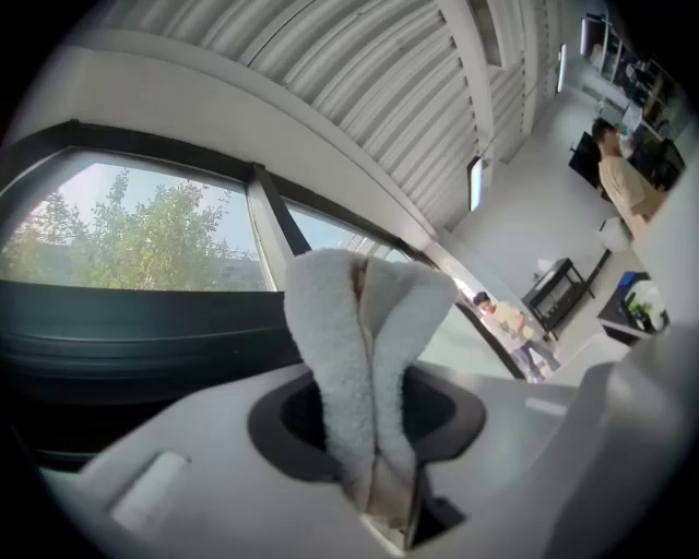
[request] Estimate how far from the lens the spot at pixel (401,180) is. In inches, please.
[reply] 53.3 in
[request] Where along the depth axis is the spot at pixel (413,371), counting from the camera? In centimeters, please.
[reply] 7.8 cm
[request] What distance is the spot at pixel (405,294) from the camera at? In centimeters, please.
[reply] 9.5 cm
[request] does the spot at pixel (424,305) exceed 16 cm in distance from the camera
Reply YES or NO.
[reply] NO
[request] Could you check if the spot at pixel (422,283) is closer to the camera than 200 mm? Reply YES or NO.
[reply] YES
